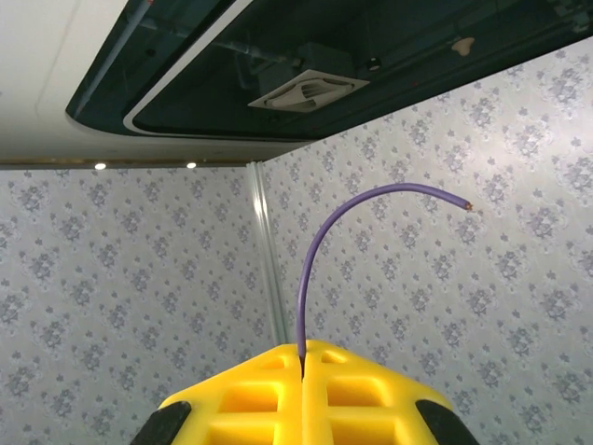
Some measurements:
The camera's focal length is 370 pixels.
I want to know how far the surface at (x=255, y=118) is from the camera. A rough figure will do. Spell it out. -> four hundred forty-four centimetres
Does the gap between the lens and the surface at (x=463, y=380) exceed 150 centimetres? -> no
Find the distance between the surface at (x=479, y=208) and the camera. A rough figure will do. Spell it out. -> sixty-three centimetres
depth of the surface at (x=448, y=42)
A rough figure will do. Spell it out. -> three hundred twenty-nine centimetres
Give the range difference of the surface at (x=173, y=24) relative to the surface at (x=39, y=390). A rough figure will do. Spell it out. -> one hundred eighty-six centimetres
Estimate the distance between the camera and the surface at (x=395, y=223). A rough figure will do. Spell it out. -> seventy-five centimetres
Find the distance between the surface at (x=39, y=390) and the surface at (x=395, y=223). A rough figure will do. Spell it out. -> seventy-four centimetres
